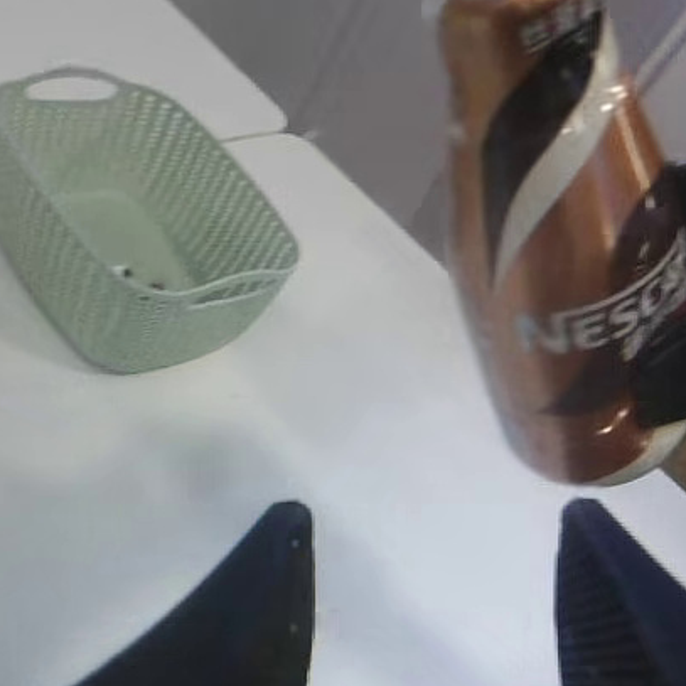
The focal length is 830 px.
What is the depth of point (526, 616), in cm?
59.8
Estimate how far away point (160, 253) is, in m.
0.661
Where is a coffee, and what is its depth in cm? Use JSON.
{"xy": [557, 268], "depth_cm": 16.8}
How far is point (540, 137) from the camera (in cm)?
15.6
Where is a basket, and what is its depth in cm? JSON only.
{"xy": [137, 219], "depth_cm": 67.2}
